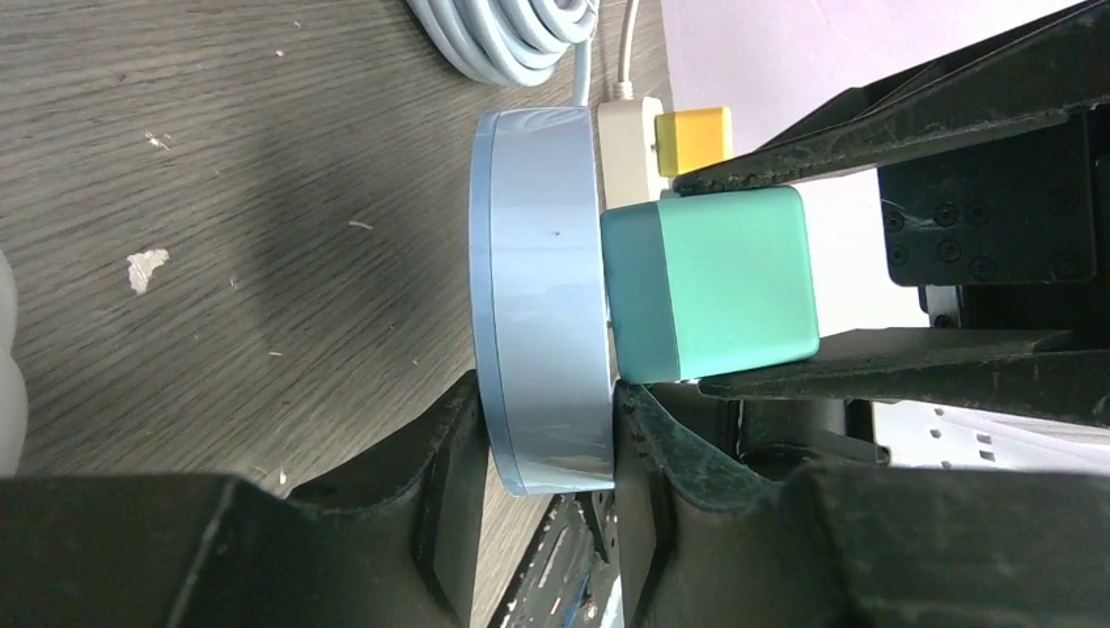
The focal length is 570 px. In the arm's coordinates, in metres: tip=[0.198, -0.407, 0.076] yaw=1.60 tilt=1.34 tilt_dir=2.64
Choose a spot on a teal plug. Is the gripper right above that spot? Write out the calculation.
Teal plug: at (707, 254)
Spot straight below the gripper: (545, 385)
Error right in the picture ≈ -0.013 m (measured parallel to the ground, though from here the point appears right of the landing spot)
Error up in the picture ≈ 0.028 m
Picture right, in the arm's axes = (cos(yaw), sin(yaw)) = (cos(1.60), sin(1.60)) = (-0.029, 1.000)
Picture up, in the arm's axes = (-sin(yaw), cos(yaw)) = (-1.000, -0.029)
Move = error right × picture right + error up × picture up = -0.013 × (-0.029, 1.000) + 0.028 × (-1.000, -0.029) = (-0.028, -0.014) m
New position = tip + move = (0.198, -0.407) + (-0.028, -0.014) = (0.170, -0.421) m
Length of the move = √((-0.028)² + (-0.014)²) = 0.031 m
Lined up (within 0.02 m)? 0.031 ≥ 0.02, so no
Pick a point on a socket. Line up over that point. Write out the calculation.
Socket: at (634, 183)
Spot straight below the gripper: (545, 385)
Error right in the picture ≈ 0.203 m
Error up in the picture ≈ 0.128 m
Picture right, in the arm's axes = (cos(yaw), sin(yaw)) = (cos(1.60), sin(1.60)) = (-0.029, 1.000)
Picture up, in the arm's axes = (-sin(yaw), cos(yaw)) = (-1.000, -0.029)
Move = error right × picture right + error up × picture up = 0.203 × (-0.029, 1.000) + 0.128 × (-1.000, -0.029) = (-0.134, 0.199) m
New position = tip + move = (0.198, -0.407) + (-0.134, 0.199) = (0.064, -0.208) m
Length of the move = √((-0.134)² + 0.199²) = 0.240 m
Lined up before the move (within 0.02 m)? 0.240 ≥ 0.02, so no
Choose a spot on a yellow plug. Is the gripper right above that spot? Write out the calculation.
Yellow plug: at (691, 131)
Spot straight below the gripper: (545, 385)
Error right in the picture ≈ 0.213 m
Error up in the picture ≈ 0.161 m
Picture right, in the arm's axes = (cos(yaw), sin(yaw)) = (cos(1.60), sin(1.60)) = (-0.029, 1.000)
Picture up, in the arm's axes = (-sin(yaw), cos(yaw)) = (-1.000, -0.029)
Move = error right × picture right + error up × picture up = 0.213 × (-0.029, 1.000) + 0.161 × (-1.000, -0.029) = (-0.167, 0.208) m
New position = tip + move = (0.198, -0.407) + (-0.167, 0.208) = (0.031, -0.199) m
Length of the move = √((-0.167)² + 0.208²) = 0.267 m
Lined up (within 0.02 m)? 0.267 ≥ 0.02, so no
